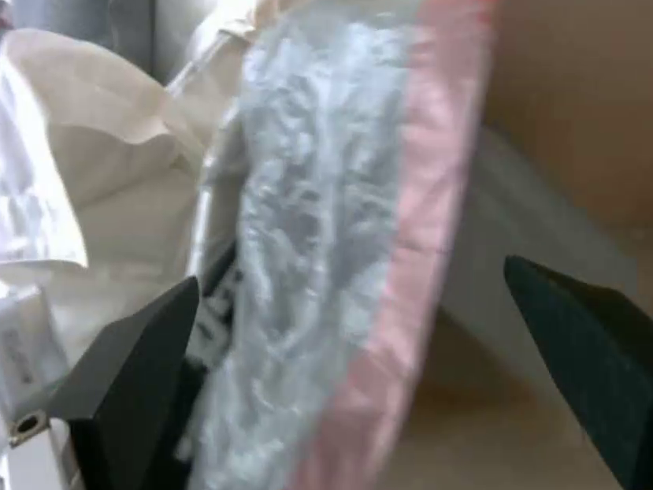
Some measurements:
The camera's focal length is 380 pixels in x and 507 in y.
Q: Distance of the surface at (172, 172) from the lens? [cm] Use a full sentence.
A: Relative to the camera, the surface at (172, 172) sits at a depth of 41.7 cm.
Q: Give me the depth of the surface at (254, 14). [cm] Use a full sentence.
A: The camera is separated from the surface at (254, 14) by 54.7 cm.
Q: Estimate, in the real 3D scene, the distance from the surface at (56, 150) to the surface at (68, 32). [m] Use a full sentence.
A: The direct distance between the surface at (56, 150) and the surface at (68, 32) works out to 0.303 m.
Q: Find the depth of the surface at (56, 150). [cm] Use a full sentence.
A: The camera is separated from the surface at (56, 150) by 31.4 cm.
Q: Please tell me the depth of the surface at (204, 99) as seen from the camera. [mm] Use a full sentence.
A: The depth of the surface at (204, 99) is 520 mm.
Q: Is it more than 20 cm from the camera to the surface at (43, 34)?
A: Yes.
